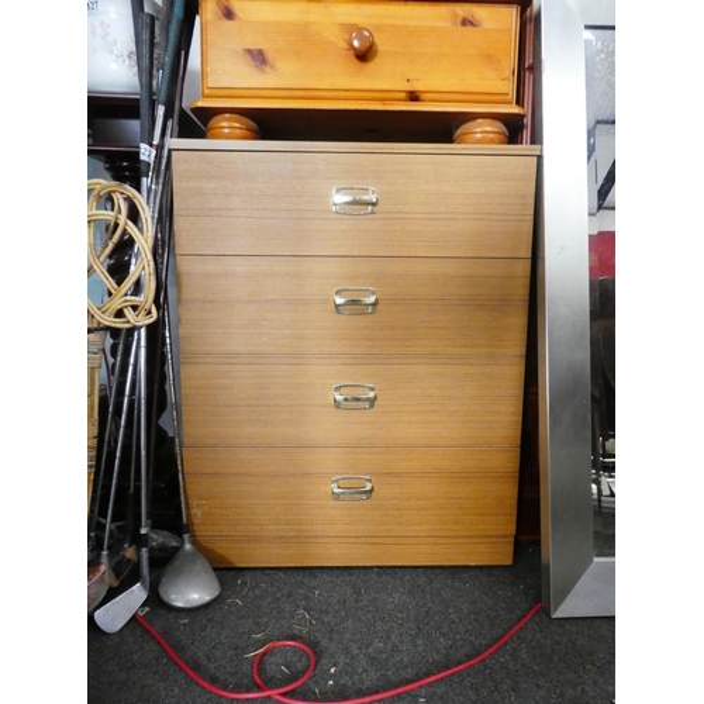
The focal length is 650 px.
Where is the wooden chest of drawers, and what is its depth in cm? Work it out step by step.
Position in the image: (351, 351)
Opposite edges: (351, 144), (355, 562)
Apparent size = √((355 - 351)² + (562 - 144)²) = 418 px
Actual size ≈ 69.2 cm
Depth = focal length × actual size / apparent size = 650 × 69.2 / 418 = 107.6 cm
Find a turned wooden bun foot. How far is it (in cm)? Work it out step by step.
Position in the image: (482, 133)
Opposite edges: (455, 134), (507, 131)
Apparent size = √((507 - 455)² + (134 - 131)²) = 52 px
Actual size ≈ 8.7 cm
Depth = focal length × actual size / apparent size = 650 × 8.7 / 52 = 108.7 cm
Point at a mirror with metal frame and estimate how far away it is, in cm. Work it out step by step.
Position in the image: (601, 273)
Opposite edges: (601, 28), (601, 556)
Apparent size = 556 - 28 = 528 px
Actual size ≈ 83.9 cm
Depth = focal length × actual size / apparent size = 650 × 83.9 / 528 = 103.3 cm
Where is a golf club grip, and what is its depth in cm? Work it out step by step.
Position in the image: (145, 92)
Opposite edges: (144, 195), (147, 13)
Apparent size = √((147 - 144)² + (195 - 13)²) = 182 px
Actual size ≈ 29.8 cm
Depth = focal length × actual size / apparent size = 650 × 29.8 / 182 = 106.4 cm
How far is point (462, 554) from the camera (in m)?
1.138
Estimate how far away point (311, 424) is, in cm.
109.3
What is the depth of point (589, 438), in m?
1.040
